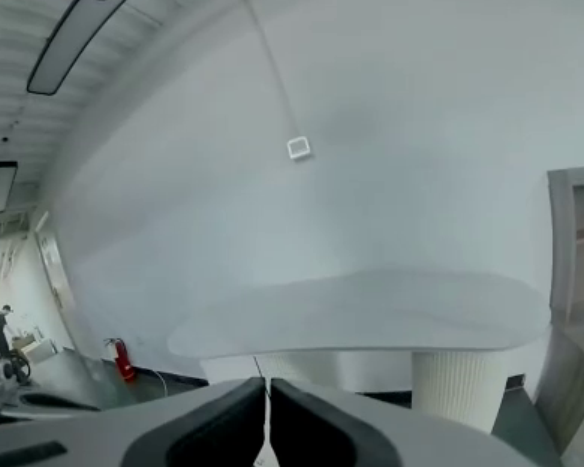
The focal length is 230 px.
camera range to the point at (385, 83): 80 centimetres
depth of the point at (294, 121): 93 centimetres
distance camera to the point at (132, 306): 151 centimetres
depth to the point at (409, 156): 81 centimetres
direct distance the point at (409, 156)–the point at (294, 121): 48 centimetres
